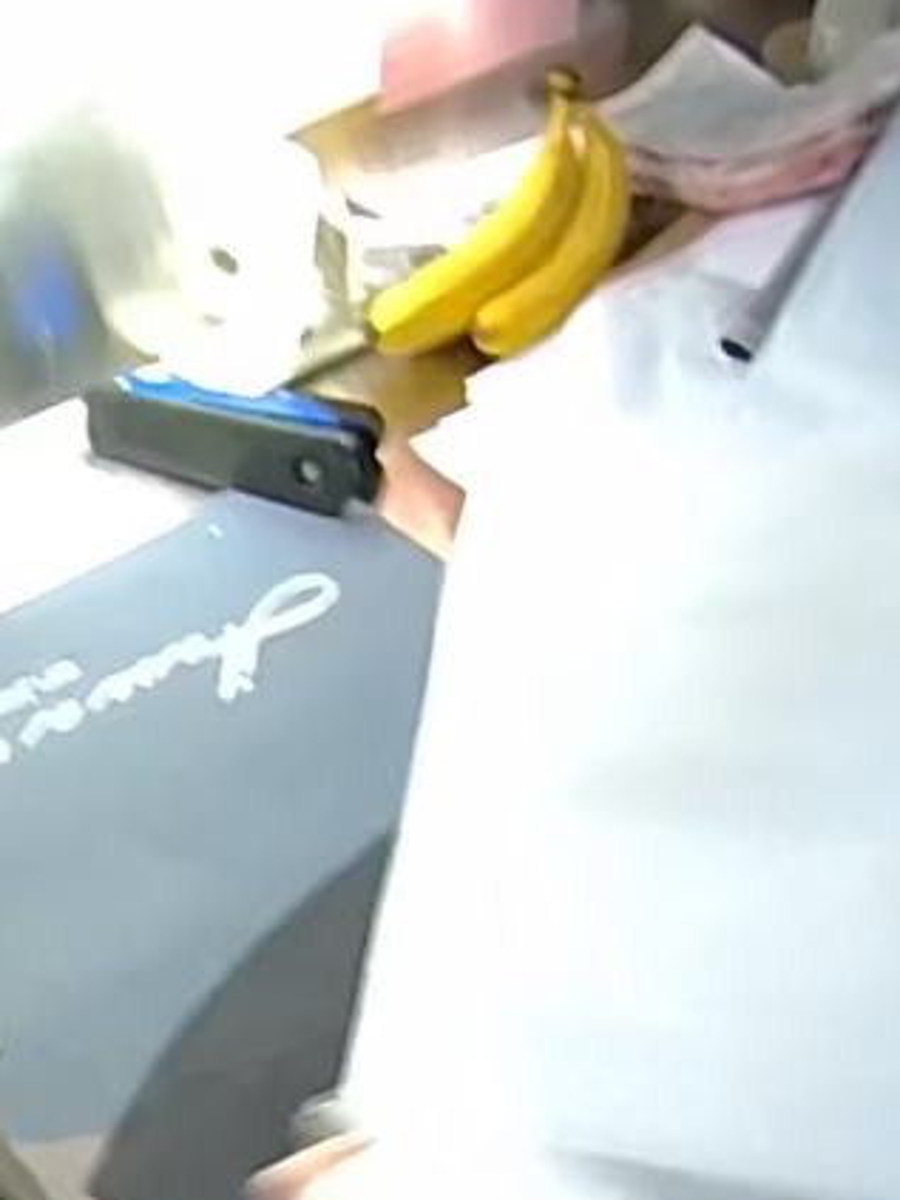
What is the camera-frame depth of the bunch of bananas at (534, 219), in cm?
88.2
